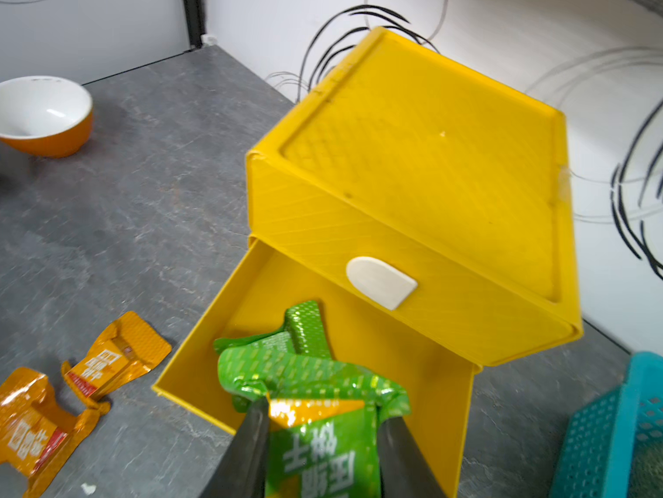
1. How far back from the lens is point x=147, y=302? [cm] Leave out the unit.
31.6
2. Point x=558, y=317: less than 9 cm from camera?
no
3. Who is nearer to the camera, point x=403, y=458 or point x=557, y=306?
point x=403, y=458
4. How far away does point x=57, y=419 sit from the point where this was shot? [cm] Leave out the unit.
23.9
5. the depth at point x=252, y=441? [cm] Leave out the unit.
7.3
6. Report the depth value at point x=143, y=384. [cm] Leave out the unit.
27.8
